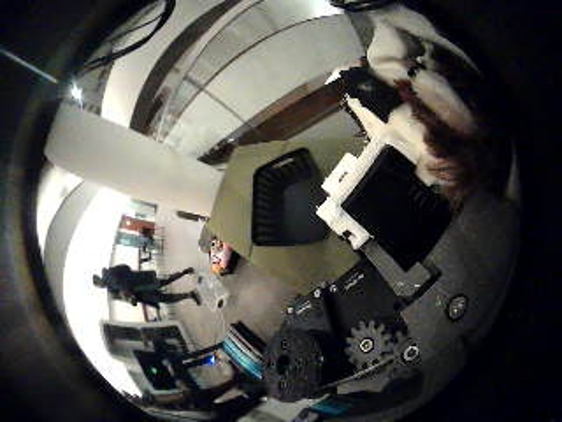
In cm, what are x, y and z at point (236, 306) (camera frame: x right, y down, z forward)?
(-50.2, 116.7, 128.7)

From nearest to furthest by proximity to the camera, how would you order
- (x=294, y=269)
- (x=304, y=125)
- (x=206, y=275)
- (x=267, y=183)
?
(x=294, y=269)
(x=267, y=183)
(x=206, y=275)
(x=304, y=125)

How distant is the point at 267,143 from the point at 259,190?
0.44m

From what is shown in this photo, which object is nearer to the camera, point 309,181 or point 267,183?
point 309,181

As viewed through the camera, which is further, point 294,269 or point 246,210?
point 246,210

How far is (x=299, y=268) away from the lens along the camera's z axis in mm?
546

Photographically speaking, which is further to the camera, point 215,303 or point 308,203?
point 215,303

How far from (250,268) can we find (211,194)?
34.83 inches

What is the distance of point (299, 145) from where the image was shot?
717mm

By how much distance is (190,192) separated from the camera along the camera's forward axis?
1.13 metres

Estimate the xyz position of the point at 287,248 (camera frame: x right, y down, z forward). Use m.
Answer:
(0.038, 0.192, 0.603)

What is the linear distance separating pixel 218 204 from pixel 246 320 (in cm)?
129.3

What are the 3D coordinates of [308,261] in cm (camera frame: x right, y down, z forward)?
(12.4, 22.6, 53.0)

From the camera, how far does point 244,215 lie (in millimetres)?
823

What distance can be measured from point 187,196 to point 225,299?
128.9cm

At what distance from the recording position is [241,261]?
1.41 metres

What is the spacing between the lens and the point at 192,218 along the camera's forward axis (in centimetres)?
213.2

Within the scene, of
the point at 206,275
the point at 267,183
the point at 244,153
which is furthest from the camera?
the point at 206,275

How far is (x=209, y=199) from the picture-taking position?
51.64 inches

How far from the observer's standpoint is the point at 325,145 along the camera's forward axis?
2.027 feet

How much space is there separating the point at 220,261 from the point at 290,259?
1096 millimetres

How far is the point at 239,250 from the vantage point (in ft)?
2.55

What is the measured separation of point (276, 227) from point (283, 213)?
0.08 metres
